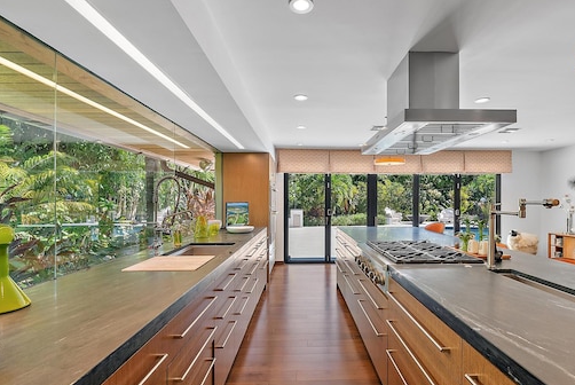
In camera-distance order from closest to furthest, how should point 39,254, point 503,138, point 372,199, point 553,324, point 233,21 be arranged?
point 553,324, point 39,254, point 233,21, point 503,138, point 372,199

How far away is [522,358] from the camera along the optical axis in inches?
28.8

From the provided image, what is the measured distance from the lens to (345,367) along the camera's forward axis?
93.0 inches

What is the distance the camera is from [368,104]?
3.56m

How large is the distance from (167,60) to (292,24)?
30.4 inches

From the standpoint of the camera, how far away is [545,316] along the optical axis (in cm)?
98

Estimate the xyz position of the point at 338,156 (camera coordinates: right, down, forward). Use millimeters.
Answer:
(1076, -732, 6462)

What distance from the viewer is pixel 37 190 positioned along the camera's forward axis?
1600 mm

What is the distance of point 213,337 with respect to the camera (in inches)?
71.8

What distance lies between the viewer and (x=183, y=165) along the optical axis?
11.9ft

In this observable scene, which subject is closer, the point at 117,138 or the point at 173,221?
the point at 117,138

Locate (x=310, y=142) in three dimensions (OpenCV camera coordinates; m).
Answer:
(0.46, -0.93, 5.95)

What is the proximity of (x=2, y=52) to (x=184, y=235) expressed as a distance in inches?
91.8

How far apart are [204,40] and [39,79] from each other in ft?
2.70

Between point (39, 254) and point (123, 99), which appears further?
point (123, 99)

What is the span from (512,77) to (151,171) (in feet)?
10.8

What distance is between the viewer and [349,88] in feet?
10.1

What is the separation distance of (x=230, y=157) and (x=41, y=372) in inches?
176

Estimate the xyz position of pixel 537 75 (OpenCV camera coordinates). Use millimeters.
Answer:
(2218, -1034, 2674)

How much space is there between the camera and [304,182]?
6699mm

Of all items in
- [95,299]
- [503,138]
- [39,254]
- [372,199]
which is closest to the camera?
[95,299]

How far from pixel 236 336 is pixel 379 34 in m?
2.41

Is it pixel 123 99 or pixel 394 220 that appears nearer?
pixel 123 99
